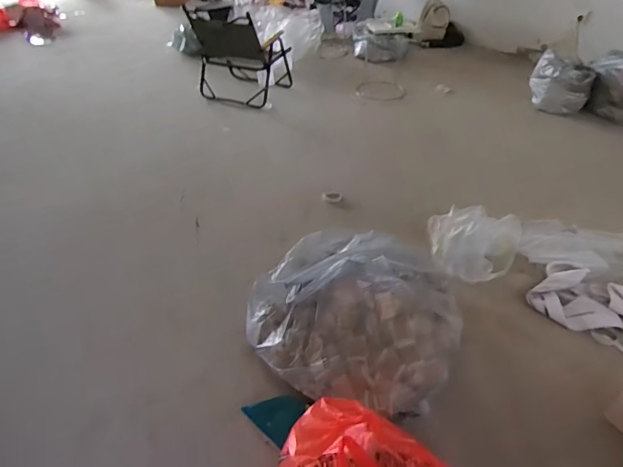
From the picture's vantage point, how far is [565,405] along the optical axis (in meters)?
1.275

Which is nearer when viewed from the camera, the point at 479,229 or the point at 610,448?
the point at 610,448

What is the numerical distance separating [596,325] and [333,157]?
5.087 ft

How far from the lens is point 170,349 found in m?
1.458

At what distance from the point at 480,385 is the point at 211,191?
4.332ft

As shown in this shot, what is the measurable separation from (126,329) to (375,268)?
77.1 centimetres

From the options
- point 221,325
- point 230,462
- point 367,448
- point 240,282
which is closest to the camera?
point 367,448

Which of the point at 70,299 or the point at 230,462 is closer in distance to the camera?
the point at 70,299

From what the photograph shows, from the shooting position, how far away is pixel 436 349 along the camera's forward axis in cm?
134.6

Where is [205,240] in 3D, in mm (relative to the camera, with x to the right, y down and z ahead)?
(-442, 29, 1846)

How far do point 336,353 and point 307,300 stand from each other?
0.647ft

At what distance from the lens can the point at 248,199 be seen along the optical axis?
2.117m

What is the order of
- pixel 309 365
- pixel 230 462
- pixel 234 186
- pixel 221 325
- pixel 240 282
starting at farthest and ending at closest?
pixel 234 186 → pixel 240 282 → pixel 221 325 → pixel 230 462 → pixel 309 365

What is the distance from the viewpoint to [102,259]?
4.442 ft

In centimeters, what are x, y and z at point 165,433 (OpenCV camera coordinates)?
(-42.2, 57.9, 127.9)

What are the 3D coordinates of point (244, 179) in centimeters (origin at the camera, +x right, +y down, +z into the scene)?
(-32.7, -26.2, 214.5)

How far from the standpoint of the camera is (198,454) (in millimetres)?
1388

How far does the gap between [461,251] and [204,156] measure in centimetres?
143.2

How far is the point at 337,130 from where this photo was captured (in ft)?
9.140

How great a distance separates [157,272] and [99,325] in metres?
0.363

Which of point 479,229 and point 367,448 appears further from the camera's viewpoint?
point 479,229

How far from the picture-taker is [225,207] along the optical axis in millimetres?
2018

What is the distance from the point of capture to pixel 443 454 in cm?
115.8
